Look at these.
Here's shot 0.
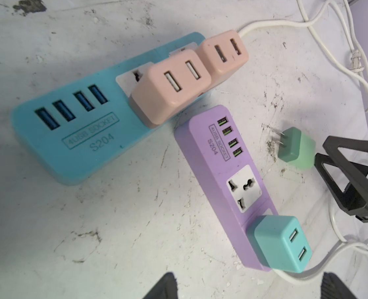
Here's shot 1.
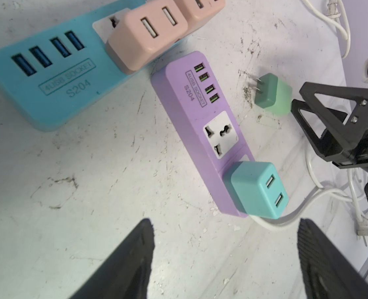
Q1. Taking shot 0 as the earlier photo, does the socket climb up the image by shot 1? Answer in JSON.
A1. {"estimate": "yes"}

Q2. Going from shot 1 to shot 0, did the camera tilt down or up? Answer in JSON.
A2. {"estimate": "up"}

